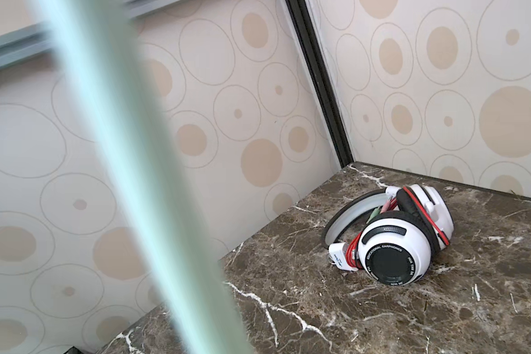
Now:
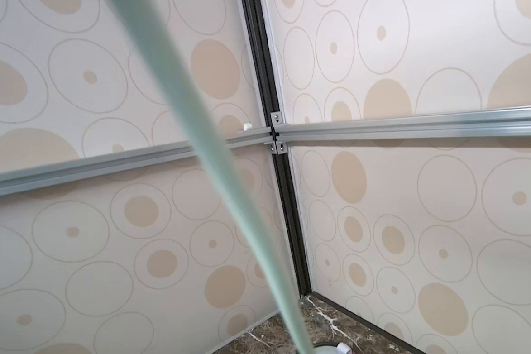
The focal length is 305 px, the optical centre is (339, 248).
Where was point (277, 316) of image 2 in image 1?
[320, 188]
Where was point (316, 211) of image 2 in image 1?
[344, 52]
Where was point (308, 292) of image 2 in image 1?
[349, 162]
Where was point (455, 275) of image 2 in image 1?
[530, 63]
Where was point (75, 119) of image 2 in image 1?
out of view
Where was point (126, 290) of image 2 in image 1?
hidden
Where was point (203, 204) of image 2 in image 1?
[216, 66]
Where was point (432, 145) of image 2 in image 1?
out of view
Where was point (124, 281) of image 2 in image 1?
hidden
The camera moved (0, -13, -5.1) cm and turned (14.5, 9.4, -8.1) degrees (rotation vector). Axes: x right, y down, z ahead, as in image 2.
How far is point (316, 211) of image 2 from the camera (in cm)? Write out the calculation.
Same point in image 1: (344, 52)
Lens distortion: small, but non-square pixels can throw off triangulation
Depth ≈ 77.1 cm
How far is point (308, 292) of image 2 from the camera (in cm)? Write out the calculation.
Same point in image 1: (349, 162)
Lens distortion: small, but non-square pixels can throw off triangulation
Depth ≈ 91.8 cm
